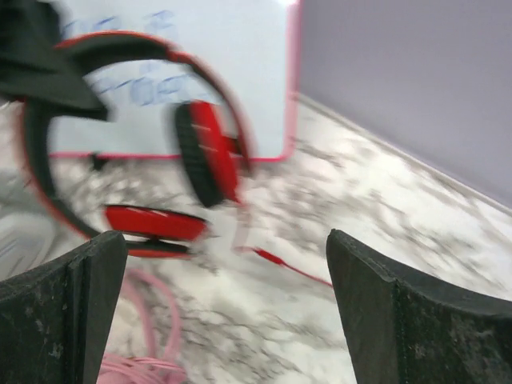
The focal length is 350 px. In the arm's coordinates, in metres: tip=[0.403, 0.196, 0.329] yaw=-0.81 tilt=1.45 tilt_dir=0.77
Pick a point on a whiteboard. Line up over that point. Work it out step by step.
Whiteboard: at (236, 32)
Spot straight below the gripper: (248, 354)
Gap right in the image ≈ -0.004 m
Gap up in the image ≈ 0.381 m
Image right, in the arm's axes = (cos(yaw), sin(yaw)) = (cos(-0.81), sin(-0.81)) = (0.689, -0.724)
Image up, in the arm's axes = (-sin(yaw), cos(yaw)) = (0.724, 0.689)
Move = gap right · image right + gap up · image up = -0.004 · (0.689, -0.724) + 0.381 · (0.724, 0.689) = (0.273, 0.265) m
New position = tip + move = (0.403, 0.196) + (0.273, 0.265) = (0.676, 0.461) m
Length of the move = √(0.273² + 0.265²) = 0.380 m
Lined up to begin with (within 0.02 m)? 0.380 ≥ 0.02, so no
